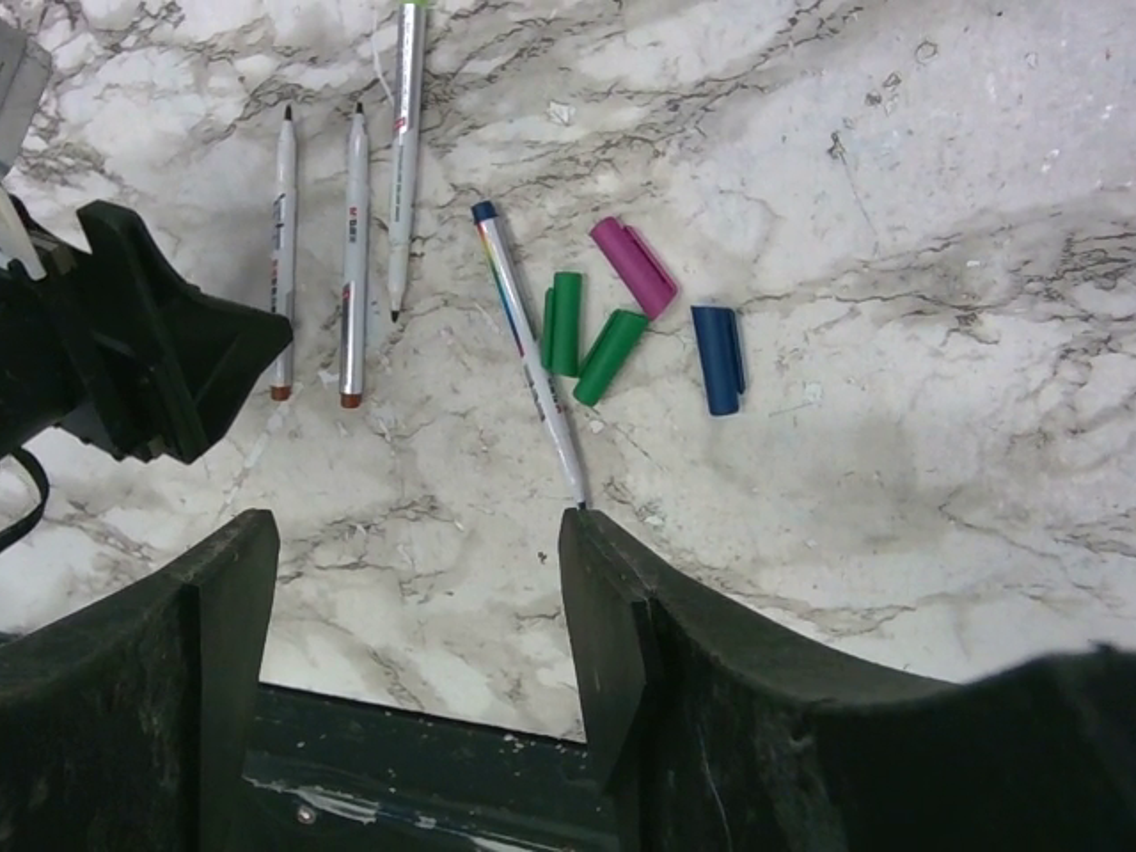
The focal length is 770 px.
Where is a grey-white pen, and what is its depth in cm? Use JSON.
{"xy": [357, 158], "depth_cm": 33.0}
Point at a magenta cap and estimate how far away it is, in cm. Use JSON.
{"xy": [618, 240], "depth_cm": 28.8}
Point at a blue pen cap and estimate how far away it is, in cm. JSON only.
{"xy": [717, 338], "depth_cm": 28.0}
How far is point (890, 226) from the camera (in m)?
0.256
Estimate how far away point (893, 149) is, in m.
0.251
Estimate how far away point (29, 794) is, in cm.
6.1
